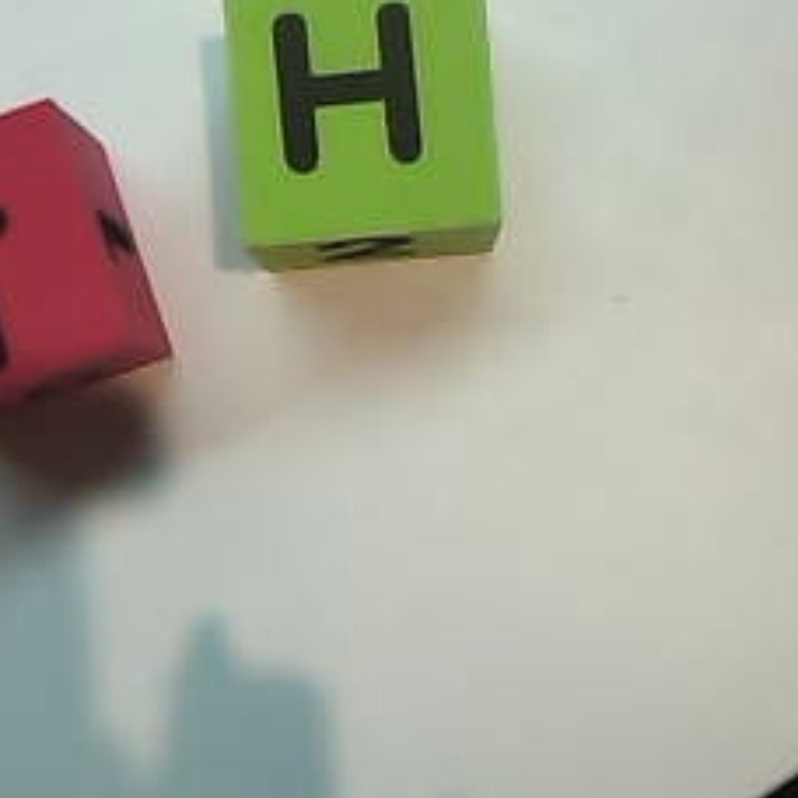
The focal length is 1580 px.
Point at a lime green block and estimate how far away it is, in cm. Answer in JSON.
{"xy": [355, 64], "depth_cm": 30.4}
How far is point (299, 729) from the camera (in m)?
0.350
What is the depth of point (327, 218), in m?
0.304
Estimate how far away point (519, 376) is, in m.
0.349
